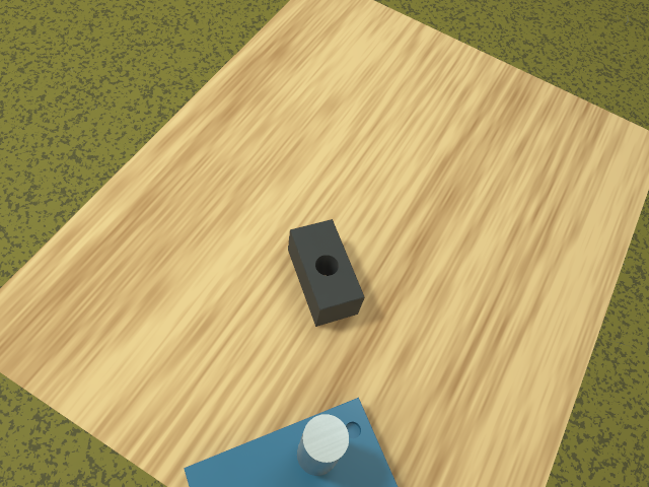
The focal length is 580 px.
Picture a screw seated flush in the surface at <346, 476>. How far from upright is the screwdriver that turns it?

0°

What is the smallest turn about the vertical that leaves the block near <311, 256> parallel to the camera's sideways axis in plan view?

70°

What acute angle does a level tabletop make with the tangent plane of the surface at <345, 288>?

0°

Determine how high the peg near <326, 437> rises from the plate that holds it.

5 centimetres

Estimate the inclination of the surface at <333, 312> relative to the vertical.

0°

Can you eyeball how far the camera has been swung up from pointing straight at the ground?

30°

